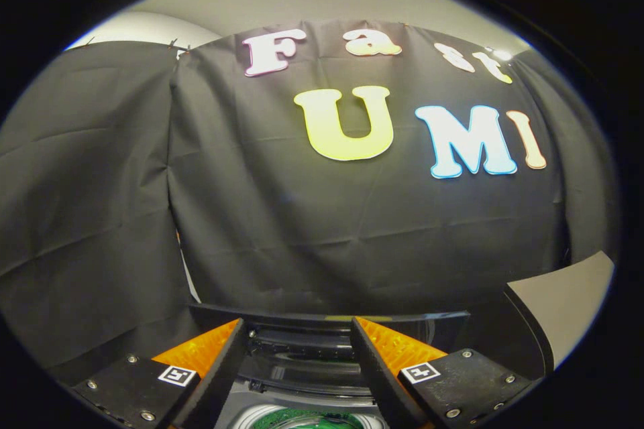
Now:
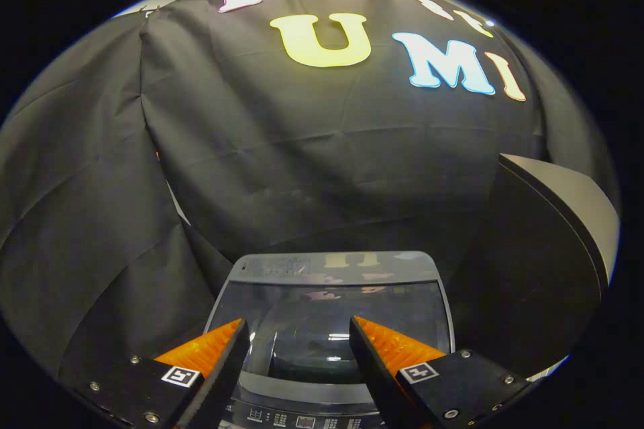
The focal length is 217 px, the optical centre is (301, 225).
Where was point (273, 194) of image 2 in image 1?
[285, 293]
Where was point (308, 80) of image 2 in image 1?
[328, 175]
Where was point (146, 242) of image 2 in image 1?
[157, 315]
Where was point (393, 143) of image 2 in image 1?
[409, 246]
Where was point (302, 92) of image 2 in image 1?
[322, 193]
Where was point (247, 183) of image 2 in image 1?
[261, 280]
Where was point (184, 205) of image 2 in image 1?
[199, 290]
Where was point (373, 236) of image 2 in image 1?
hidden
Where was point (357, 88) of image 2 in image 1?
[377, 187]
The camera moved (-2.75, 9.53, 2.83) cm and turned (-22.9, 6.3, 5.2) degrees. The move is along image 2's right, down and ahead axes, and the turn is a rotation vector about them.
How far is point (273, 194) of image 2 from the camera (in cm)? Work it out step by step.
Same point in image 1: (285, 293)
Lens distortion: too large to triangulate
Estimated depth ~ 66.4 cm
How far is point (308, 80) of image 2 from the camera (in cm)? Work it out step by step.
Same point in image 1: (328, 175)
Lens distortion: too large to triangulate
Estimated depth ~ 49.3 cm
